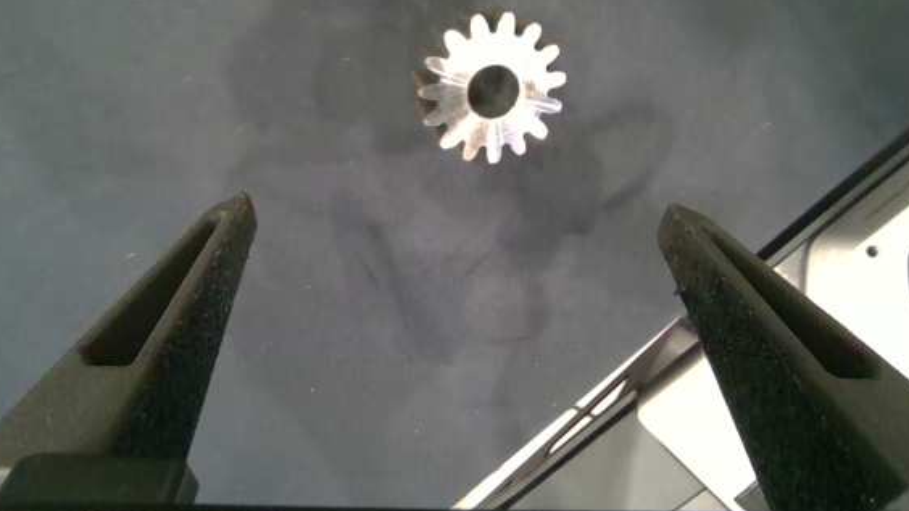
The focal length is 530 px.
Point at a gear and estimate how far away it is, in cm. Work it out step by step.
Position in the image: (498, 49)
Endpoints: (421, 87), (555, 87)
Apparent span = 555 − 421 = 134 px
Physical span ≈ 3.9 cm
Distance = focal length × physical span ÷ apparent span = 530 × 3.9 ÷ 134 = 15.4 cm
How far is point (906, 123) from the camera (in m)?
0.202
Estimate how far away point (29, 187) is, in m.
0.168
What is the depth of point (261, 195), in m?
0.180
